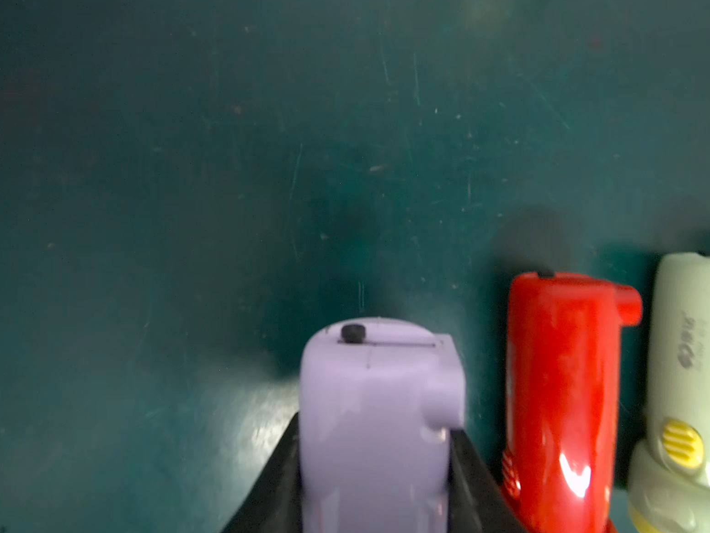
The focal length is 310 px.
Give the depth of pixel 675,28 relative to the camera.
Answer:
11.7 cm.
Compare the depth of pixel 430,321 and pixel 484,514. Which is farther?
Answer:
Pixel 430,321.
distance pixel 86,389 and pixel 430,321
Answer:
12.3 cm.
Estimate the distance between the camera and pixel 547,352.
Answer:
10.1 cm.
Is the separation between pixel 86,389 and the camera under 6 cm?
Answer:
No.
Say how far pixel 675,28 is from pixel 484,514.
Answer:
18.8 cm.
